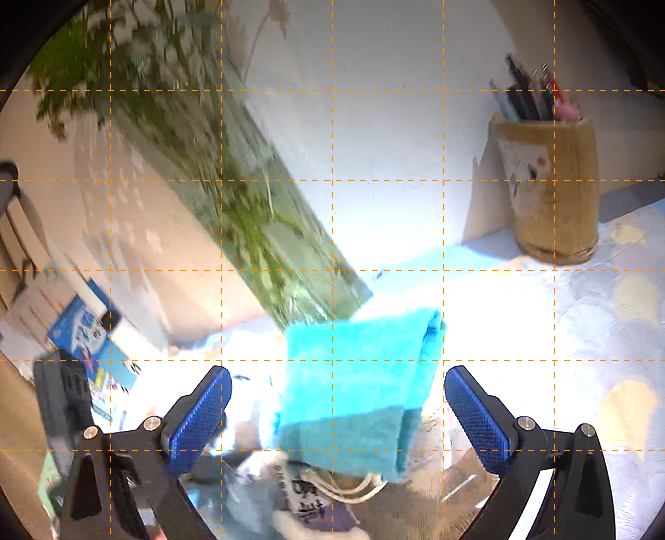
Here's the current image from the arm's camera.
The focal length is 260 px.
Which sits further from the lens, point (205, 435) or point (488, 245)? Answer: I think point (488, 245).
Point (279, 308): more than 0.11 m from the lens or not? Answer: Yes.
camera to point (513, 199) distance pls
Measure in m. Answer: Somewhere near 0.175 m.
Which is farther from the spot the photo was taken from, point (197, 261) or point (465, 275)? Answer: Point (197, 261) is further away.
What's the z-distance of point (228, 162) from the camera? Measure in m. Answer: Around 0.150 m.
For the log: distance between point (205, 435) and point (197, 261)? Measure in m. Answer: Looks like 0.259 m.
